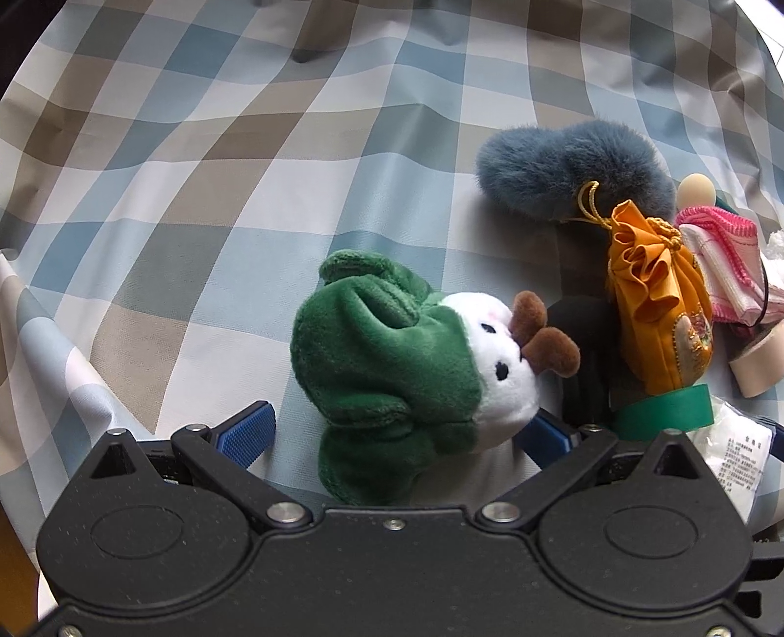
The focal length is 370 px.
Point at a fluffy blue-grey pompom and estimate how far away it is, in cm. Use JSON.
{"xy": [529, 169], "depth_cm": 14.5}
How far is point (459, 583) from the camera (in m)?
0.042
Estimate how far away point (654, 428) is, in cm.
10.6
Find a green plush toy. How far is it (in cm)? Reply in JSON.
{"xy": [415, 375], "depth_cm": 9.8}
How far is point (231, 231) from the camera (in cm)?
19.4
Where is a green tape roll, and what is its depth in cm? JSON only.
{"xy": [684, 410], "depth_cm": 10.0}
